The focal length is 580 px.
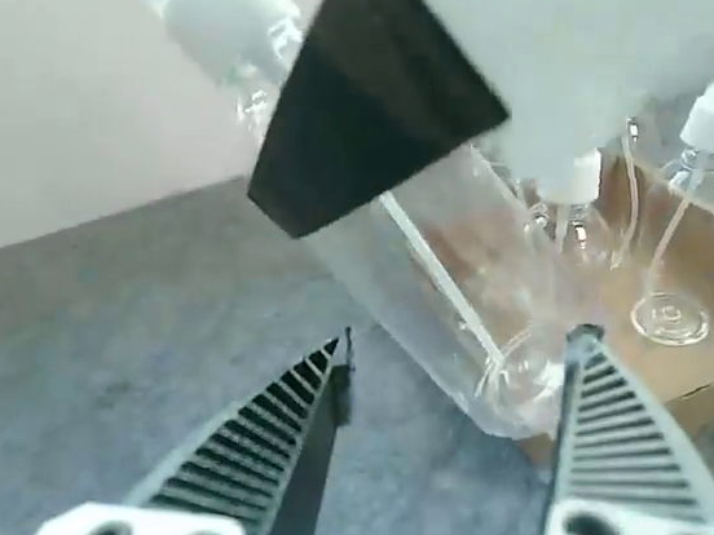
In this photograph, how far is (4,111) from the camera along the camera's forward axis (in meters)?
0.425

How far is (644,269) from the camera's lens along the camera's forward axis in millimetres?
328

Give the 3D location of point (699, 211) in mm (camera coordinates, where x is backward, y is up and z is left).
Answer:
(-319, 31, -188)

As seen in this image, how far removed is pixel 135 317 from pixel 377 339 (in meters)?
0.159

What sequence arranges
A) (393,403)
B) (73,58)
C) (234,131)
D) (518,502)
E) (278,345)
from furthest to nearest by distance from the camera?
(234,131) → (73,58) → (278,345) → (393,403) → (518,502)

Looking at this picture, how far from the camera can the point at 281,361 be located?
12.82 inches

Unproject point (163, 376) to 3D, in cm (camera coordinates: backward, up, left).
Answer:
(-33.3, -6.2, 10.9)

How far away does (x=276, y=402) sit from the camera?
10.6cm

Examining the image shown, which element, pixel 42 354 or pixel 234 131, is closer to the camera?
pixel 42 354

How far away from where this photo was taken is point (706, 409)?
0.821ft

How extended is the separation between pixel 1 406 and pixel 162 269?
12.3 cm

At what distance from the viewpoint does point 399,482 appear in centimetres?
26.2

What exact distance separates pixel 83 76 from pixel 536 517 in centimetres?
40.6

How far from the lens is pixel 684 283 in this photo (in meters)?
0.316

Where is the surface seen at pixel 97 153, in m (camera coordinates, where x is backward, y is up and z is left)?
(-0.460, 0.089, 0.202)

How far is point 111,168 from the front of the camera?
47.0cm

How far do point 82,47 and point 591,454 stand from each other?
17.26 inches

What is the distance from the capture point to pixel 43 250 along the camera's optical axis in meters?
0.445

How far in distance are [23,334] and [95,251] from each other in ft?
0.257

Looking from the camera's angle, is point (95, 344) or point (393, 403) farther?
point (95, 344)

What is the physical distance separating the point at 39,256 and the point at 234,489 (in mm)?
416

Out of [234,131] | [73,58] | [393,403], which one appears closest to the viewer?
[393,403]

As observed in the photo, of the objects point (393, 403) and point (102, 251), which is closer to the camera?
point (393, 403)
